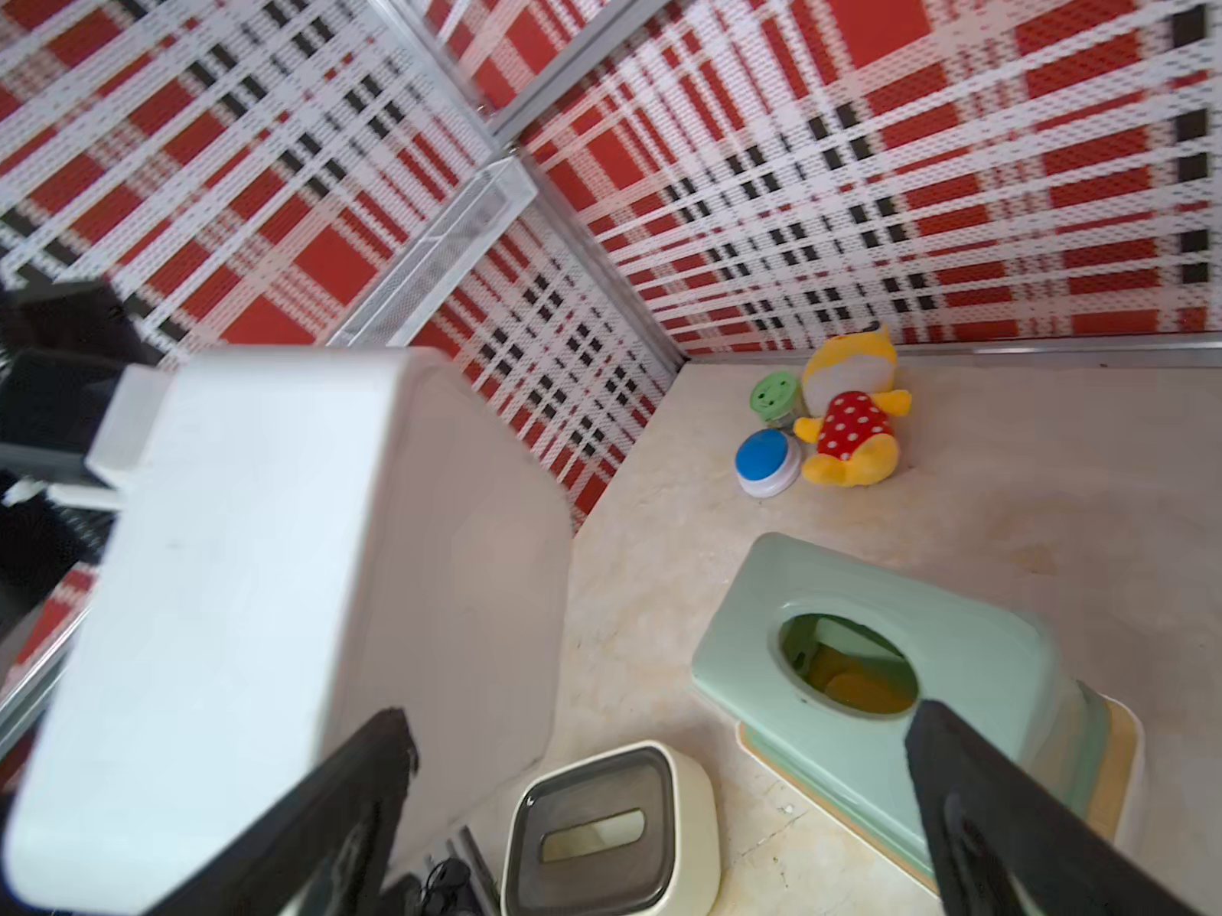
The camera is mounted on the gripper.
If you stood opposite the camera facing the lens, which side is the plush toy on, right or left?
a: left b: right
a
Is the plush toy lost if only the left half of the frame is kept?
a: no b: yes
b
